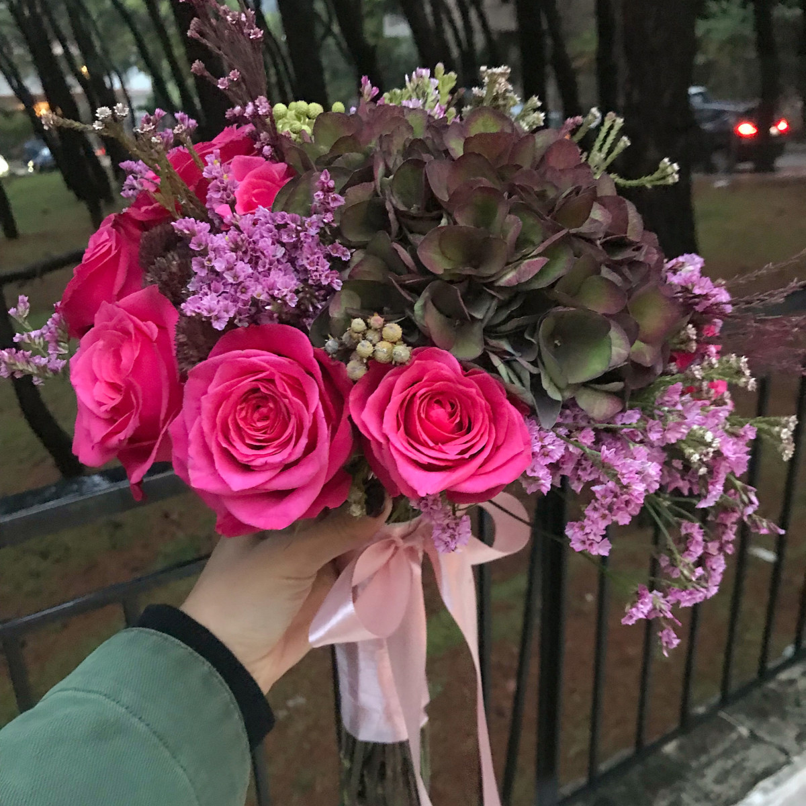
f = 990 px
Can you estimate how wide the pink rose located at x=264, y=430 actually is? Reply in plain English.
I'd estimate 2.5 inches.
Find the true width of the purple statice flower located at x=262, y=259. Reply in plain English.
Around 2.3 inches across.
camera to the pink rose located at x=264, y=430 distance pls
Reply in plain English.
Somewhere near 13.9 inches.
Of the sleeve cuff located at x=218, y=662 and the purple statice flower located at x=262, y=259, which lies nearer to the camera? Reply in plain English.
The purple statice flower is in front.
